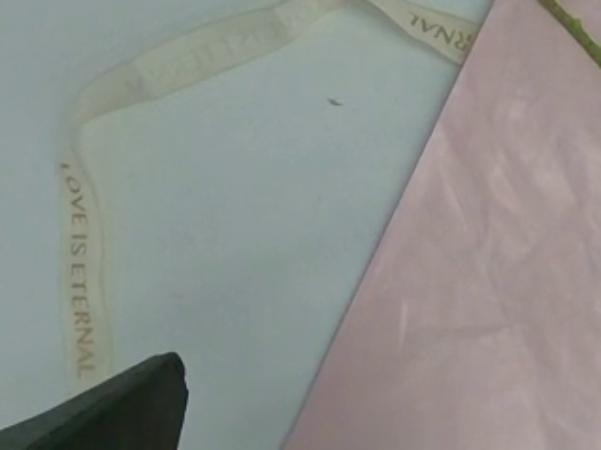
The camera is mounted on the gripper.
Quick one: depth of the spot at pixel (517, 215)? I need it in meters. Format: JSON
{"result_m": 0.364}
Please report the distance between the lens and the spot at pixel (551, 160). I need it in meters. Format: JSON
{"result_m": 0.362}
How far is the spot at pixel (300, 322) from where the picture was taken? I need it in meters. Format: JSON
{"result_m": 0.384}
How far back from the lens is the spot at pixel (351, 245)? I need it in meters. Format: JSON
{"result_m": 0.381}
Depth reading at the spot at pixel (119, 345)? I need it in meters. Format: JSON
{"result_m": 0.403}
